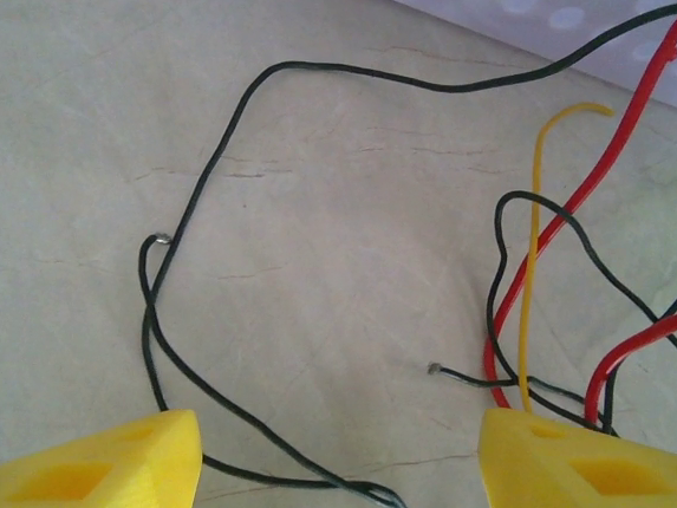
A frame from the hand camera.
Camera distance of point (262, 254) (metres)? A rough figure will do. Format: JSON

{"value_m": 0.12}

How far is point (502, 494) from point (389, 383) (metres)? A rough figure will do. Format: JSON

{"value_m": 0.05}

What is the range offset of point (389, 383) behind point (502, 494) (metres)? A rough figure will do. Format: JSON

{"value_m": 0.04}

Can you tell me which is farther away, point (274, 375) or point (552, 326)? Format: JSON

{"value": "point (552, 326)"}

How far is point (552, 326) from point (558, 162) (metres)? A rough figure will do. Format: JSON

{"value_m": 0.05}

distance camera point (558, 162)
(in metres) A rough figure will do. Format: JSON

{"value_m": 0.15}

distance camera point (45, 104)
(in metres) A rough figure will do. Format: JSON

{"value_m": 0.11}

